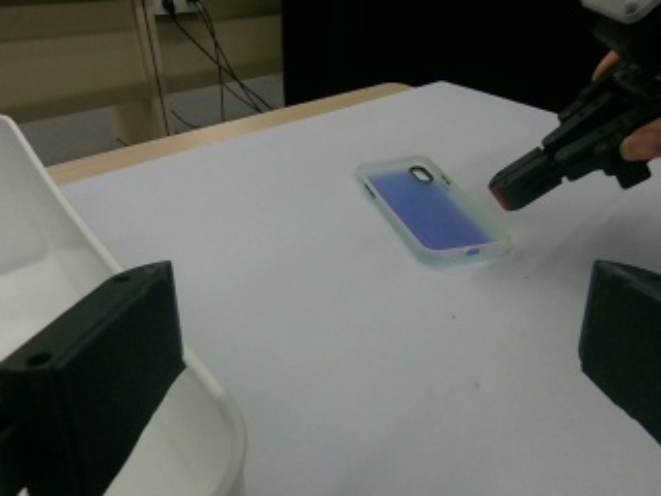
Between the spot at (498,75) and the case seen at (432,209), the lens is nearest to the case seen at (432,209).
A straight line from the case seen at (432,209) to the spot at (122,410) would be 0.318 metres long.
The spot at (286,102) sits 1.610 metres from the camera.
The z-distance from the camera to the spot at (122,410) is 0.074 metres.
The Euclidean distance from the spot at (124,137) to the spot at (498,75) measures 1.656 metres.
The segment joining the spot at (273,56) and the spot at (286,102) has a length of 0.418 metres.
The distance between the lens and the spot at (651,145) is 0.233 metres.
